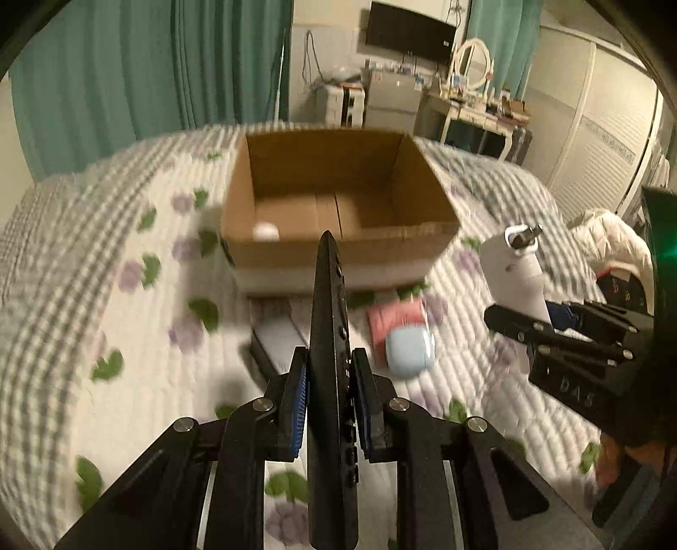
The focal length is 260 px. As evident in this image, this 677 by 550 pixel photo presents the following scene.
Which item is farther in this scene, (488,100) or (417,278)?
(488,100)

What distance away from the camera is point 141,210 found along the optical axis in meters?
0.291

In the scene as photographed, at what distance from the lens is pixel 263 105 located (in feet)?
5.448

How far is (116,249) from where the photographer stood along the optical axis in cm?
24.6

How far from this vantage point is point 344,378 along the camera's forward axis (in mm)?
89

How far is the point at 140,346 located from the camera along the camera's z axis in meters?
0.209

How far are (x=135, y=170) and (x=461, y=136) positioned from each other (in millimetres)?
2440

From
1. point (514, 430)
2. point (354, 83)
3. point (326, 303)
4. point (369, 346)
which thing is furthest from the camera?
point (354, 83)

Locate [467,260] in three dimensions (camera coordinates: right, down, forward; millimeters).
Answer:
(189, -39, 315)

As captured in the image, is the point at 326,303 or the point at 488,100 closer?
the point at 326,303

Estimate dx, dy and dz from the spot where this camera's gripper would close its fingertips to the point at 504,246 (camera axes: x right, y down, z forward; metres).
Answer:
(0.114, -0.062, 0.008)

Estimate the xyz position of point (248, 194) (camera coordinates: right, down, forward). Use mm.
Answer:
(-101, -120, 304)

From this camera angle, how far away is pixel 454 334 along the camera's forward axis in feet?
0.875

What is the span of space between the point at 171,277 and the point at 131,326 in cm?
7.8

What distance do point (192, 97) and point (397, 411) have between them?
234.4 cm

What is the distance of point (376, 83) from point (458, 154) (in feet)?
4.384

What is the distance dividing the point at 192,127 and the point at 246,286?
2170mm

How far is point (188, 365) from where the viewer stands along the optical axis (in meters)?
0.214

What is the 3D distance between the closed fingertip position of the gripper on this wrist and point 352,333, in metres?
0.144

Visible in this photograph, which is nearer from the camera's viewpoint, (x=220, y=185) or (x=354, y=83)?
(x=220, y=185)

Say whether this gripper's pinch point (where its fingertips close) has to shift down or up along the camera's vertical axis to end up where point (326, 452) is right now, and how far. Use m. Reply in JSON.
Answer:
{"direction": "down", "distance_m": 0.017}

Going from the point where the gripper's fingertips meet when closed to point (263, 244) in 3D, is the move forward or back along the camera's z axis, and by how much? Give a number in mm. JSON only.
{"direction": "forward", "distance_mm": 65}

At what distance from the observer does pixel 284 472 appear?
0.567ft

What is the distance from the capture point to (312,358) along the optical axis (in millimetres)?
97

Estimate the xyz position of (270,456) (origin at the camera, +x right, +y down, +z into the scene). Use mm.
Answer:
(-17, 49, 63)

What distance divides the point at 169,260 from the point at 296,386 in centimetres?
27.7

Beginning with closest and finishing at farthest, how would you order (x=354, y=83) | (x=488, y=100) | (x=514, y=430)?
(x=514, y=430) → (x=354, y=83) → (x=488, y=100)
